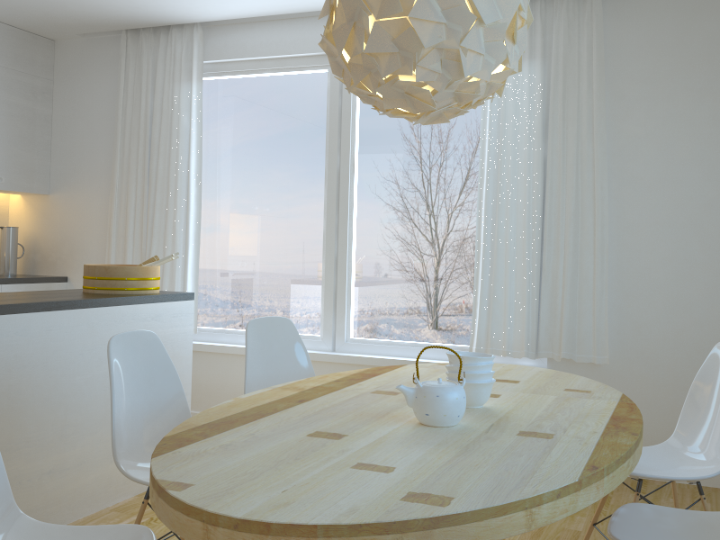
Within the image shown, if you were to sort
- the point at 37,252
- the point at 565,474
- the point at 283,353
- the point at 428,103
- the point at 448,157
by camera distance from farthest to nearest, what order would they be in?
the point at 37,252
the point at 448,157
the point at 283,353
the point at 428,103
the point at 565,474

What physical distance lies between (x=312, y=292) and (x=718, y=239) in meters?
2.46

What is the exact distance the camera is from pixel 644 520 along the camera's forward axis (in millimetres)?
2236

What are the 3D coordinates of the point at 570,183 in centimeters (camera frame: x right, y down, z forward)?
(117, -48, 440)

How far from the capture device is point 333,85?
511cm

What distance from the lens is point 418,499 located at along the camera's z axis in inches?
59.5

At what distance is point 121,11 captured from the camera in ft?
16.8

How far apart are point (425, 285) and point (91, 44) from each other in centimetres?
306

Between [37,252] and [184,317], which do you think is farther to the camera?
[37,252]

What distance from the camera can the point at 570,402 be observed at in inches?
99.9

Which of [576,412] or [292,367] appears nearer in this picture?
[576,412]

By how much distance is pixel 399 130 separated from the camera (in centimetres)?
497

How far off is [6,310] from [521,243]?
268 centimetres

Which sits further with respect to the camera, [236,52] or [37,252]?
[37,252]

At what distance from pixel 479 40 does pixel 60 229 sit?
4.52 meters

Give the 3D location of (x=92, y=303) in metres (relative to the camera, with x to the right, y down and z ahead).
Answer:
(-1.17, 0.15, 3.52)

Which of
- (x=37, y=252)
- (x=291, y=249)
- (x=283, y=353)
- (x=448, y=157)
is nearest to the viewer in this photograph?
(x=283, y=353)

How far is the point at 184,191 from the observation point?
5.43 m

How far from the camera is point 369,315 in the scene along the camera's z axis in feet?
16.6

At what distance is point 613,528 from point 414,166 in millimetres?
3122

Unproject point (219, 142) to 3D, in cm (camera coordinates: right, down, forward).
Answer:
(-97, -88, 548)

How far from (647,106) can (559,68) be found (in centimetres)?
53

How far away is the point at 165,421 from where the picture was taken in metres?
2.77
